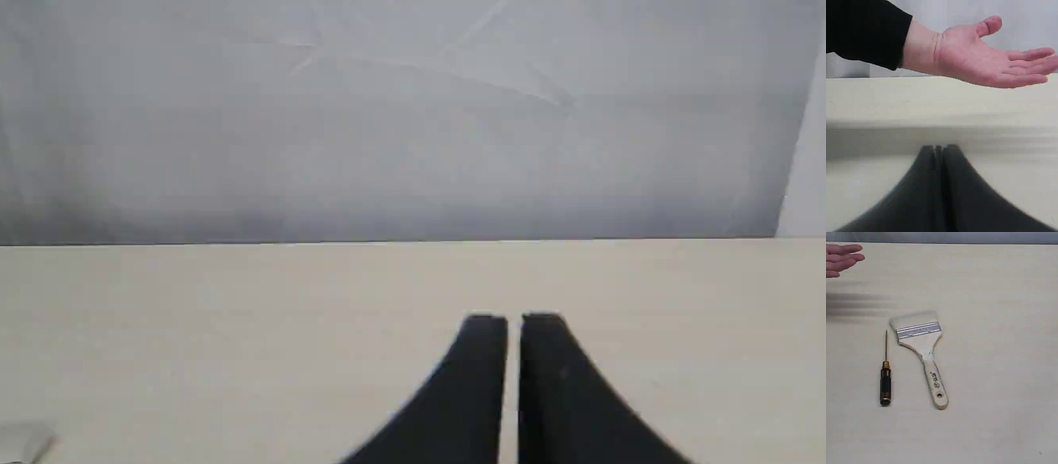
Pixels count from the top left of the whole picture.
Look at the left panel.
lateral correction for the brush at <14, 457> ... left
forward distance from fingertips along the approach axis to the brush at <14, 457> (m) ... 0.224
